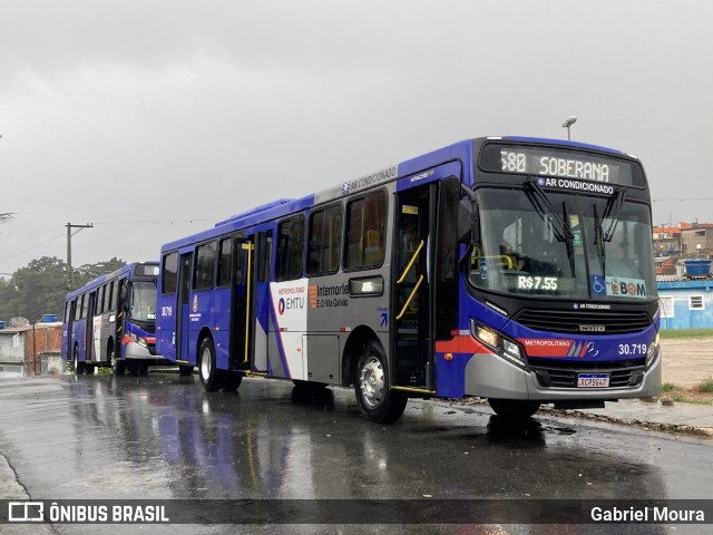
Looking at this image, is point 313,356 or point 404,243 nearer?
point 404,243

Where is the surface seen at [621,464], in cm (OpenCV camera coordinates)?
(257, 191, 720)

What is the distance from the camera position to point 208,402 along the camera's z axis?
13445 mm

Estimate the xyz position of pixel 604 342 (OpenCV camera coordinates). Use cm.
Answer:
(269, 82, 805)

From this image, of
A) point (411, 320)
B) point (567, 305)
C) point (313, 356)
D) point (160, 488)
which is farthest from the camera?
point (313, 356)

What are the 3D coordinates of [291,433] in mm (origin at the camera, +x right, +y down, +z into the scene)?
(-830, 2106, 9445)

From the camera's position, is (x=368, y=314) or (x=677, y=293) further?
(x=677, y=293)

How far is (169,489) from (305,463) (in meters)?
1.50

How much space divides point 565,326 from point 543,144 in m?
2.17

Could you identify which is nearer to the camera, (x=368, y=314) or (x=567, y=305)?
(x=567, y=305)

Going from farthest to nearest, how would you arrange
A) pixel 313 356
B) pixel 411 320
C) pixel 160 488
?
pixel 313 356 > pixel 411 320 > pixel 160 488

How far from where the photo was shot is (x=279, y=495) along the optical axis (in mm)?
6117

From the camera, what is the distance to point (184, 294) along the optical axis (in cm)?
1689

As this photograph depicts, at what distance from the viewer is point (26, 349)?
6438 centimetres

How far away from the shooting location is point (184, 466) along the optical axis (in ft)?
24.3

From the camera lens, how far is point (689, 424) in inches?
366

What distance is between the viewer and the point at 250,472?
7074 mm

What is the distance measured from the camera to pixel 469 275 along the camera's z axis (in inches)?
318

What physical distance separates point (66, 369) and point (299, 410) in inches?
1198

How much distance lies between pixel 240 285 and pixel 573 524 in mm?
9615

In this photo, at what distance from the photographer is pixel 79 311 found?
30922 mm

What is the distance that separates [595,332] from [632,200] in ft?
6.12

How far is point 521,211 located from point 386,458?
3063 millimetres
